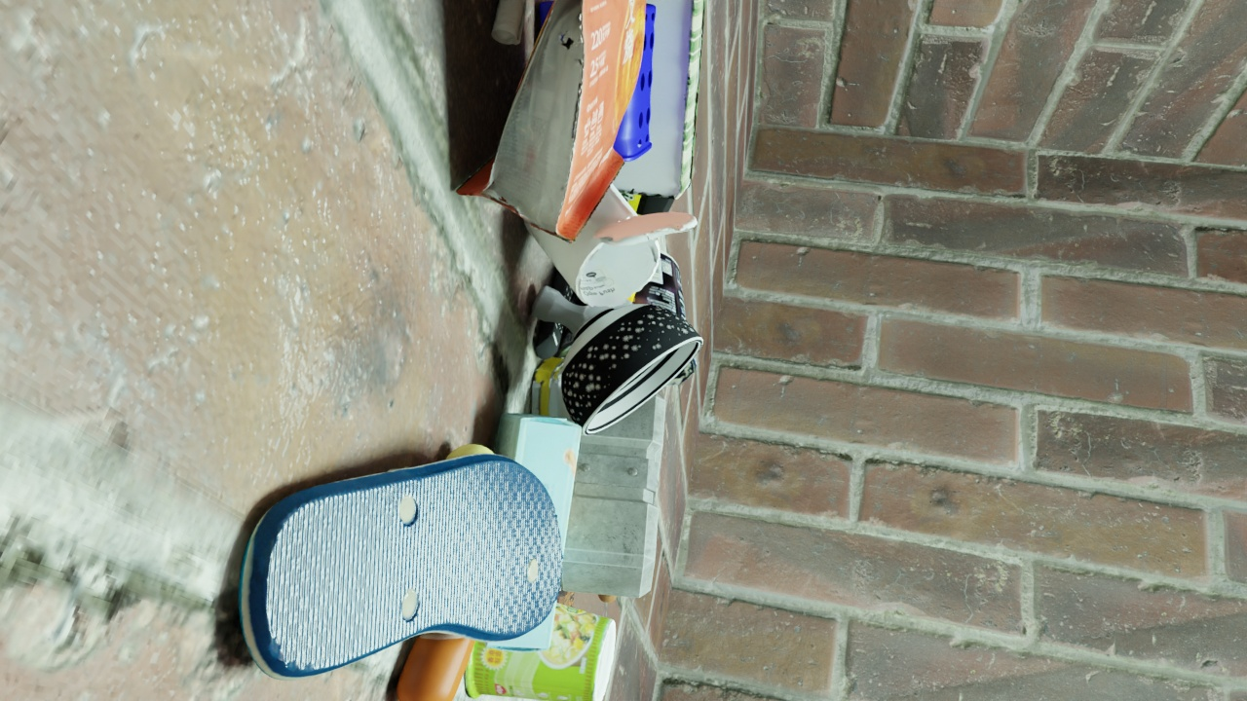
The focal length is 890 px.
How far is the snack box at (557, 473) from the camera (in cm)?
69.0
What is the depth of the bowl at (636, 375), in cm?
71.0
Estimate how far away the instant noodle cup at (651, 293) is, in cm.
88.7
